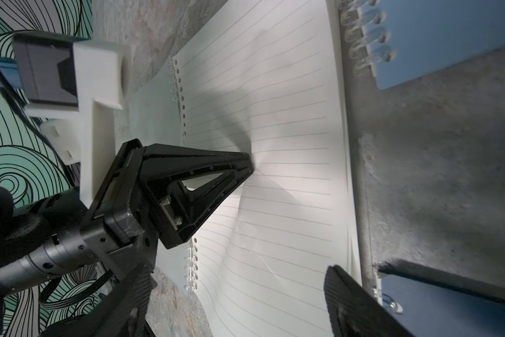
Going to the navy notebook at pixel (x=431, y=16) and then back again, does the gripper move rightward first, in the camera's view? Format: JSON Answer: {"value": "yes"}
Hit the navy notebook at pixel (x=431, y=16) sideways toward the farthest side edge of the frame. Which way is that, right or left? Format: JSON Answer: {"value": "left"}
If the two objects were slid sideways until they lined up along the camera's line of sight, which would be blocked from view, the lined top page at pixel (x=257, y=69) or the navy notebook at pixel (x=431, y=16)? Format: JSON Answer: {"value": "the lined top page"}
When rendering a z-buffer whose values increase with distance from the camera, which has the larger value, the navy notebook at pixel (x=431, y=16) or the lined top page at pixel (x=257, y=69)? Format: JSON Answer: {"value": "the lined top page"}
